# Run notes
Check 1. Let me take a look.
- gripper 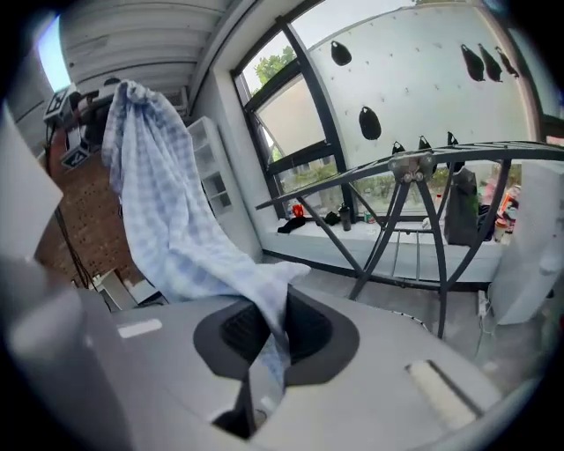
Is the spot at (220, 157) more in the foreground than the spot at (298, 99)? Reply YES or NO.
NO
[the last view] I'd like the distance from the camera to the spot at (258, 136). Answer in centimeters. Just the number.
142.0
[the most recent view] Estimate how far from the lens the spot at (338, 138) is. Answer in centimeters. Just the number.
87.5
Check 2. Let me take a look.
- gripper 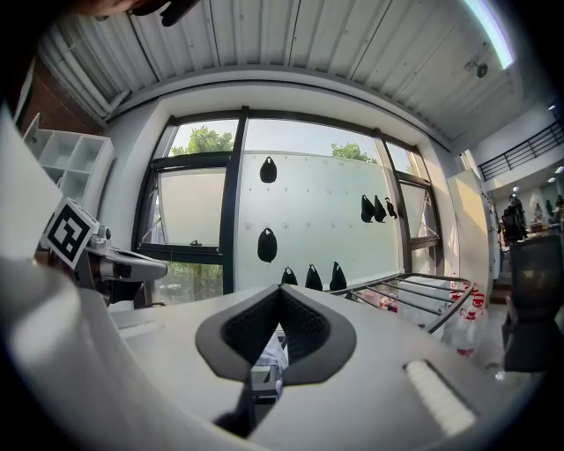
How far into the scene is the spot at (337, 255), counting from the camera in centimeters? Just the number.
105.8
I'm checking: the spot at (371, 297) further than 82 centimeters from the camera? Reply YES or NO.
YES
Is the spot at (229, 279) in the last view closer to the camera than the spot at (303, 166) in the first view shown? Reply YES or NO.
YES
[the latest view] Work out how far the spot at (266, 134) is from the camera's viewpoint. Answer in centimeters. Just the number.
121.8
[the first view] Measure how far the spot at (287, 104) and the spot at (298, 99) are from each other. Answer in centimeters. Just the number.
13.5
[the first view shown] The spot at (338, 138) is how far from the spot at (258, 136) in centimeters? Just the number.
97.2
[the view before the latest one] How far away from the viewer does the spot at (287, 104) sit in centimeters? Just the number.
109.9
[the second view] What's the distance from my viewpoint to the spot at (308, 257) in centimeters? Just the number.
102.8
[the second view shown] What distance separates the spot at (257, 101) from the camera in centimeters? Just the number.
110.5
